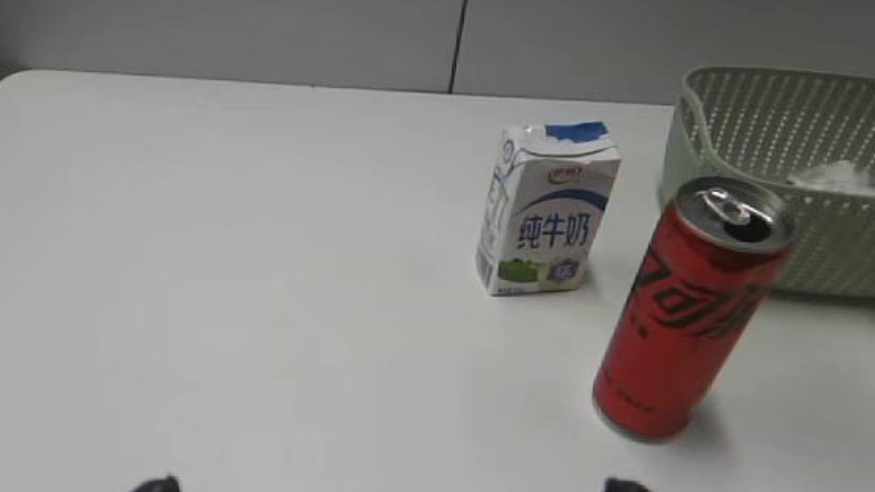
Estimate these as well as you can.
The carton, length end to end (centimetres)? 10.9
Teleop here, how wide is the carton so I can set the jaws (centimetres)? 7.0
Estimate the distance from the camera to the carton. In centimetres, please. 45.6
